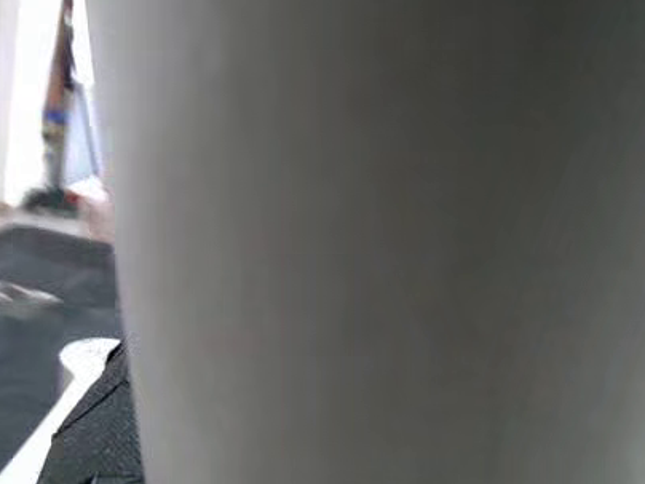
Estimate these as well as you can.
Is the surface at (383, 219) set back farther from the camera than the surface at (23, 291)?
Answer:
No.
Work out how far the leg at (395, 229) is from the camera's viewpoint. (Unit: cm)
Answer:
The depth at the leg at (395, 229) is 4.6 centimeters.
Give me the range from the camera to the surface at (37, 294). (Unit: cm)
Answer:
Looking through the camera, the surface at (37, 294) is about 54.2 centimeters away.
How far does the camera sit from the surface at (93, 425)? (Unit: cm)
Answer:
The distance from the camera to the surface at (93, 425) is 7.2 centimeters.
Distance from camera to the surface at (80, 467): does it exceed 4 centimeters?
Answer:
Yes.
how far away is the surface at (280, 483) from the camera in this shot
(Unit: cm)
Answer:
The depth at the surface at (280, 483) is 5.6 centimeters.
Depth estimate for the surface at (391, 253), please. (Unit: cm)
Answer:
From the viewpoint of this photo, the surface at (391, 253) is 4.7 centimeters away.
